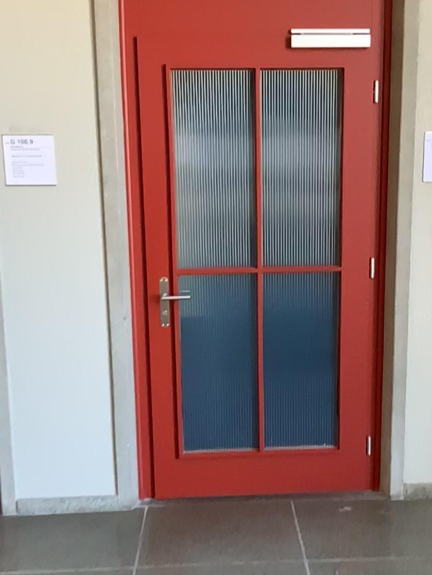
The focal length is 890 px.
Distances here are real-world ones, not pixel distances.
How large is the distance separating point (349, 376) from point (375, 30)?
1.55m

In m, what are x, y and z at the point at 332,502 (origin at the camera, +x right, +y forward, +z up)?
(0.56, 4.16, -1.02)

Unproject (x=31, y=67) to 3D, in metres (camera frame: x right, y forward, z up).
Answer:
(-0.77, 3.88, 0.92)

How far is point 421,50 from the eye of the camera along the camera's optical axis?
3891mm

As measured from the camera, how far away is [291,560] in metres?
3.56

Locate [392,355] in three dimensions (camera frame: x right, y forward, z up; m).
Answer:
(0.81, 4.08, -0.32)

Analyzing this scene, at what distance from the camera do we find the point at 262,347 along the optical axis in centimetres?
416

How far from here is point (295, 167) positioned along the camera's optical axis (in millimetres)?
4040

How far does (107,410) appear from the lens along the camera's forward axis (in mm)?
4106

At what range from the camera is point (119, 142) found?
394 cm

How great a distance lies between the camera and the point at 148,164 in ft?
13.1

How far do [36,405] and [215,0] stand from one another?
1.96 m

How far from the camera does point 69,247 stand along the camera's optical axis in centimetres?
399

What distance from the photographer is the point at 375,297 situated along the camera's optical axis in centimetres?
407
